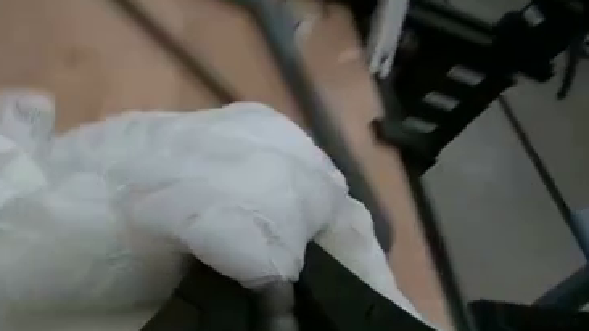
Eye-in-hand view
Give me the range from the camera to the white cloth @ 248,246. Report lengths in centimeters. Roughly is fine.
8 cm

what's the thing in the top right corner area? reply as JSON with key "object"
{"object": "black piece of equipment with light rectangular marks"}

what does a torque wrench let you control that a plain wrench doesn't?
how tight the fastener gets

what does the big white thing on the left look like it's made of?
It looks like soft, crumpled fabric.

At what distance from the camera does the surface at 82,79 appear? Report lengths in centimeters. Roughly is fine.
32 cm

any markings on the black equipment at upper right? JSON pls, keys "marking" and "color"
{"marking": "row of short rectangular patches", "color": "light grey"}

